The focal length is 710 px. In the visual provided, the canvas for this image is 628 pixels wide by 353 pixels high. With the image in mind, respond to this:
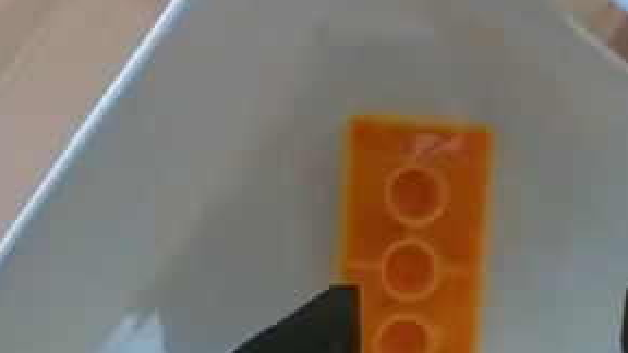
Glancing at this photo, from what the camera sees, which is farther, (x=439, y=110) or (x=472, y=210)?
(x=439, y=110)

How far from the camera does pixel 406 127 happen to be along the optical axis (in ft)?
0.478

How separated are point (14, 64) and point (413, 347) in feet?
0.377

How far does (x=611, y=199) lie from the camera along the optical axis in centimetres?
17.3

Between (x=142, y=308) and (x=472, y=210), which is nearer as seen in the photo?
(x=472, y=210)

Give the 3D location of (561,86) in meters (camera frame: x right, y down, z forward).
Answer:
(0.063, -0.023, 0.174)

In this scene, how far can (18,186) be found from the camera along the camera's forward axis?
182 millimetres

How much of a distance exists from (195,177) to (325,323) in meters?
0.097

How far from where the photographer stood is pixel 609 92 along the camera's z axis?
0.568ft

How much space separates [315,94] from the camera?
0.178 metres

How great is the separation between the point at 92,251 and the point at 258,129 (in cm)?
5.0

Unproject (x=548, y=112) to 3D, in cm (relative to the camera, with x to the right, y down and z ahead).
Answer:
(6.0, -1.7, 17.4)

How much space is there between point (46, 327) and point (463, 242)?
0.104 metres

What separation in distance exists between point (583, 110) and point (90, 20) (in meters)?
0.122

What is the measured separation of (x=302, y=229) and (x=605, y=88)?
0.280 ft

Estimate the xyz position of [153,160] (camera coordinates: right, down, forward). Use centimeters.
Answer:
(-3.7, -0.4, 18.0)

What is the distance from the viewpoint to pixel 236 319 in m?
0.180

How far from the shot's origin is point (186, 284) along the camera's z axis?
18.1cm

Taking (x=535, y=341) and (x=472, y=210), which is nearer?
(x=472, y=210)

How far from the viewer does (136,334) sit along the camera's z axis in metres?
0.182

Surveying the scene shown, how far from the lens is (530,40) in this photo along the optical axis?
174 mm
